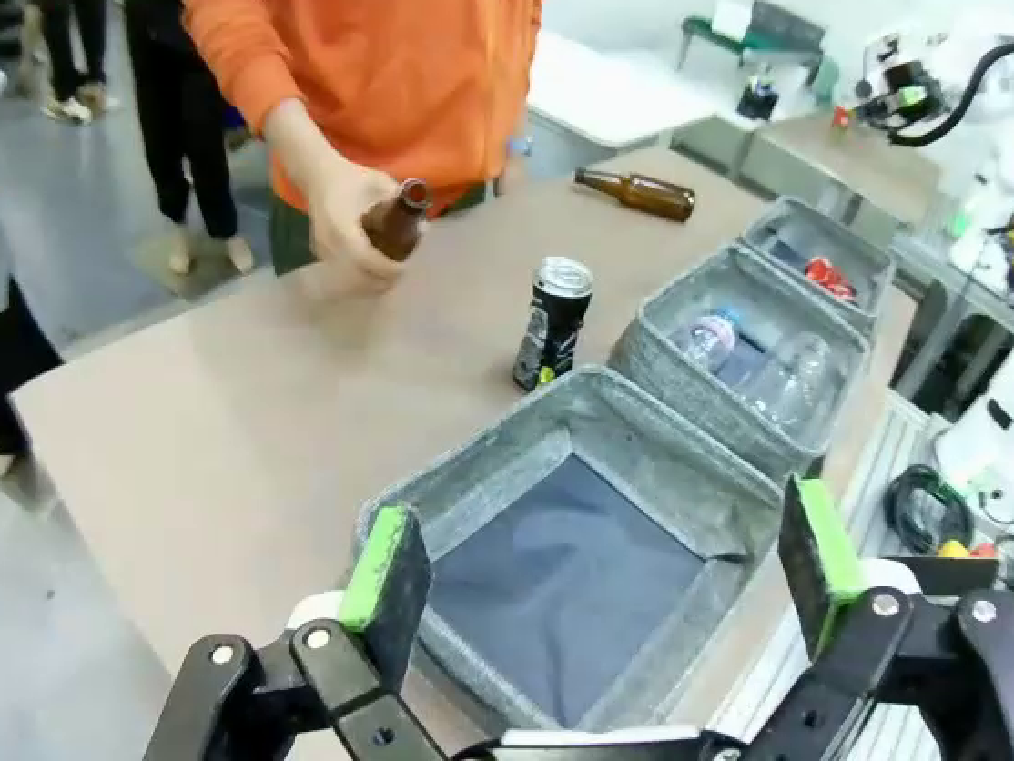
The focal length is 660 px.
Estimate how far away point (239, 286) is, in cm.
198.6
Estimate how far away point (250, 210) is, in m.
2.189
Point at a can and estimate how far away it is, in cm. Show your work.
Location: (563, 283)
Opposite edges: (530, 320), (578, 331)
Size in the image = sqrt((578 - 530)**2 + (331 - 320)**2) = 49 px
True size ~ 4.6 cm
Distance from the camera = focal length * true size / size in the image = 660 * 4.6 / 49 = 62.0 cm
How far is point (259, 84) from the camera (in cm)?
56.5
